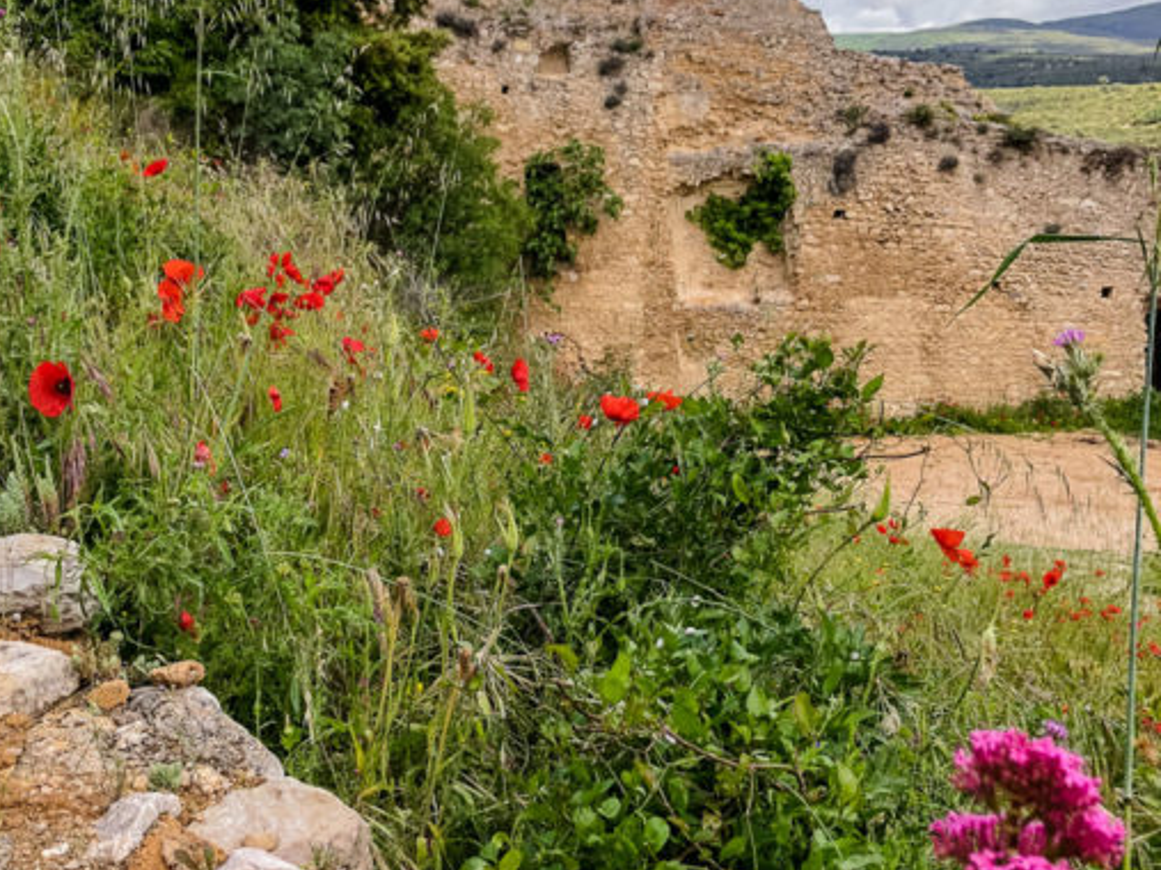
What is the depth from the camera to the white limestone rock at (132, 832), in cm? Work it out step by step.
Opposite edges: (95, 860), (171, 793)
Actual size across the view ~ 16.7 cm
Apparent size = sqrt((171 - 95)**2 + (860 - 793)**2) = 101 px
Focal length ~ 1160 px
Depth = focal length * actual size / apparent size = 1160 * 16.7 / 101 = 191.8 cm
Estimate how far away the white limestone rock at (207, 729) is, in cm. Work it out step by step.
Opposite edges: (116, 730), (282, 767)
Actual size across the view ~ 31.6 cm
Apparent size = sqrt((282 - 116)**2 + (767 - 730)**2) = 170 px
Depth = focal length * actual size / apparent size = 1160 * 31.6 / 170 = 215.6 cm
